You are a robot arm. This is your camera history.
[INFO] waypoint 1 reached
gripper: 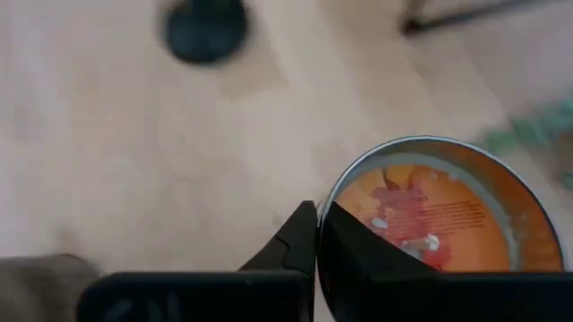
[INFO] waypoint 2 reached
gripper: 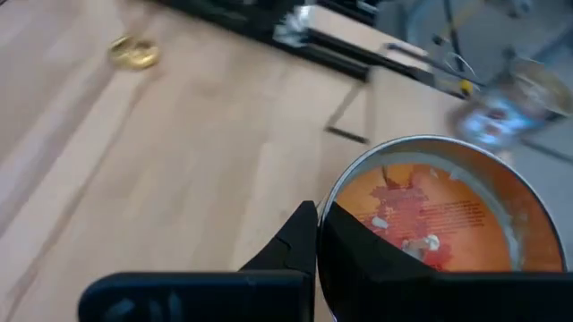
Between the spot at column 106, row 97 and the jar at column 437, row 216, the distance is 0.437 m.
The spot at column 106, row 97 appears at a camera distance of 0.401 m.
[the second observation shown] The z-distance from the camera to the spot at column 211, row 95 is 0.457 m.
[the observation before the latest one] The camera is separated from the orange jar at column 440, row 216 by 0.123 m.
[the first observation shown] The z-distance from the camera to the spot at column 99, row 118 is 0.205 m.
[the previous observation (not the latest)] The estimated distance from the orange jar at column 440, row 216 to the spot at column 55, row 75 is 0.273 m.
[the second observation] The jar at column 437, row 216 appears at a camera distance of 0.129 m.
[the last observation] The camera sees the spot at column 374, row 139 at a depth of 0.312 m.
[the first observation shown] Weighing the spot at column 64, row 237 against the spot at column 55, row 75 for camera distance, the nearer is the spot at column 64, row 237.
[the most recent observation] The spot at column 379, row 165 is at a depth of 0.129 m.
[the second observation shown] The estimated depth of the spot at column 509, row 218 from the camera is 0.130 m.
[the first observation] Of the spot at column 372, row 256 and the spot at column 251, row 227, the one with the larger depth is the spot at column 251, row 227.
